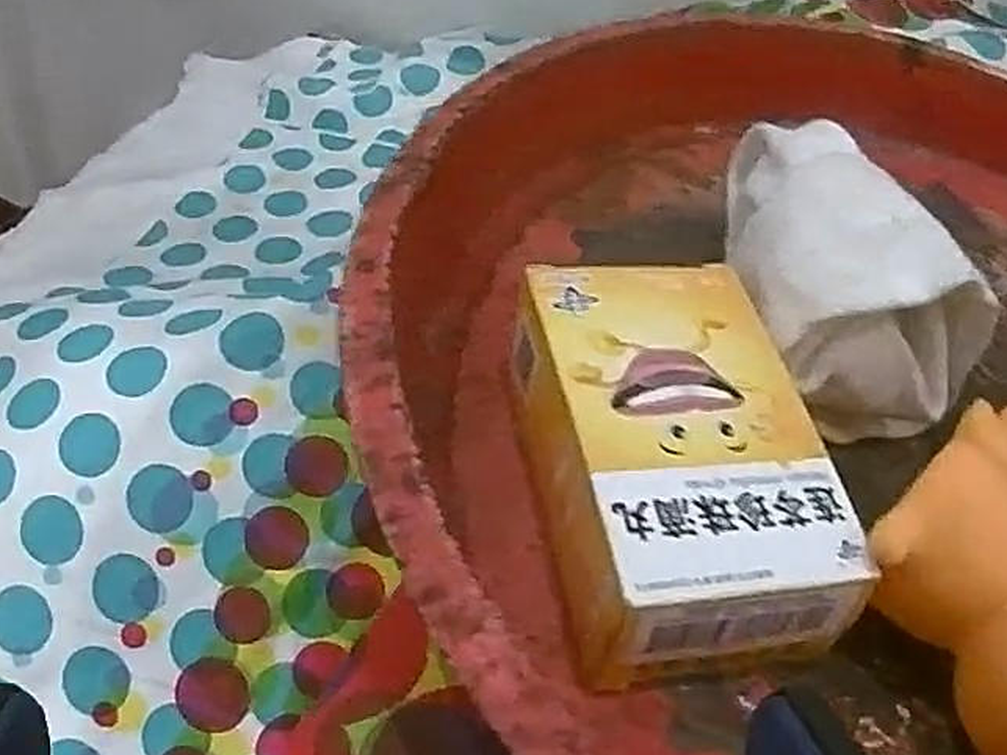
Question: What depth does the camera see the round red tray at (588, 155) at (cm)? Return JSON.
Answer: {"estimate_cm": 28.8}

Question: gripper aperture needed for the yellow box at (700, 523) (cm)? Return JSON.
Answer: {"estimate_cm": 5.6}

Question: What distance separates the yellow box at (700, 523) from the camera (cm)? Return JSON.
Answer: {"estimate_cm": 16.2}

